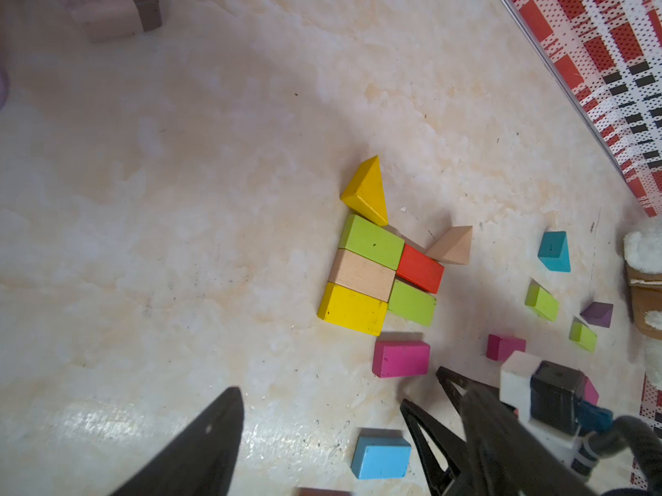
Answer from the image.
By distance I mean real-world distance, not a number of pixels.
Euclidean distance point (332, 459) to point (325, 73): 12.7 inches
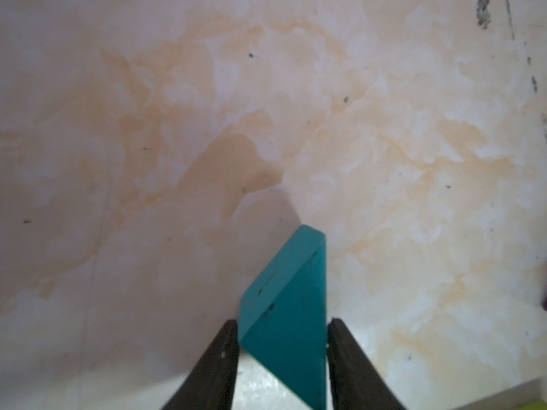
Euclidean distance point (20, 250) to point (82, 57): 2.7 inches
